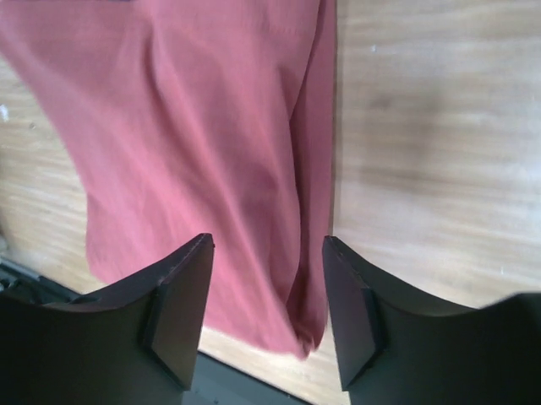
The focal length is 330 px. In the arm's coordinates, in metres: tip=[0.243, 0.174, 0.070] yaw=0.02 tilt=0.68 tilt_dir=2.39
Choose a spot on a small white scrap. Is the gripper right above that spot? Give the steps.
Small white scrap: at (4, 113)
Going straight down, the gripper lands at: (310, 203)
Gap right in the image ≈ -0.335 m
Gap up in the image ≈ 0.023 m
Image right, in the arm's axes = (cos(yaw), sin(yaw)) = (cos(0.02), sin(0.02)) = (1.000, 0.020)
Image up, in the arm's axes = (-sin(yaw), cos(yaw)) = (-0.020, 1.000)
Move = gap right × image right + gap up × image up = -0.335 × (1.000, 0.020) + 0.023 × (-0.020, 1.000) = (-0.335, 0.016) m
Target = tip + move = (0.243, 0.174) + (-0.335, 0.016) = (-0.092, 0.190) m
Length of the move = √((-0.335)² + 0.016²) = 0.335 m
Lined up (within 0.02 m)? 0.335 ≥ 0.02, so no
